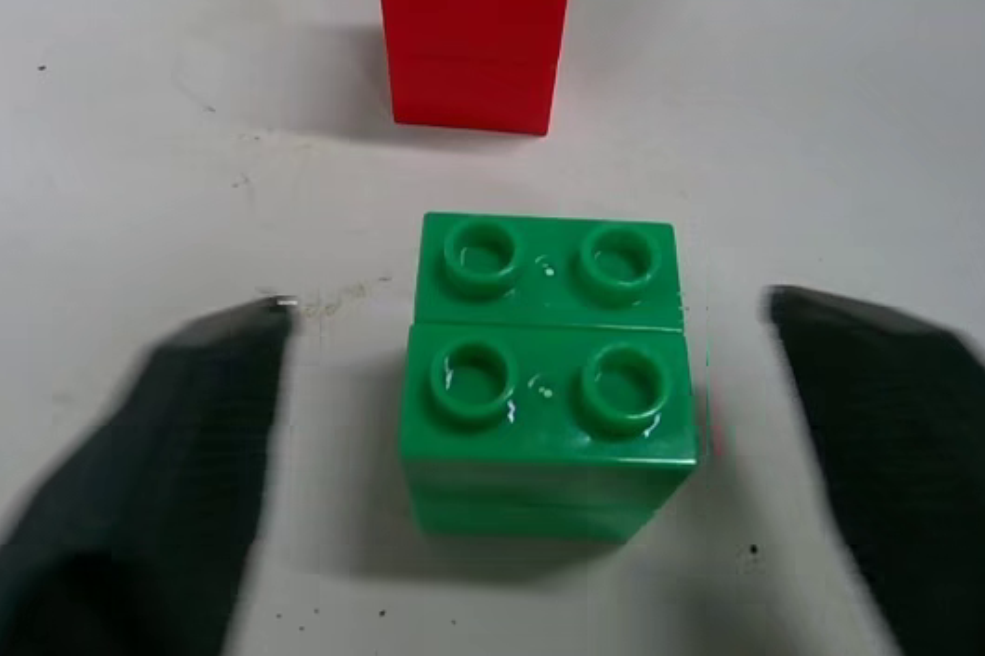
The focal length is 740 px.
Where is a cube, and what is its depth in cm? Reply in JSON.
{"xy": [547, 372], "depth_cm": 8.2}
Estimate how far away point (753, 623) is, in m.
0.09
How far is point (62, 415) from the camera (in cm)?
10.1
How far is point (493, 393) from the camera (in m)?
0.08
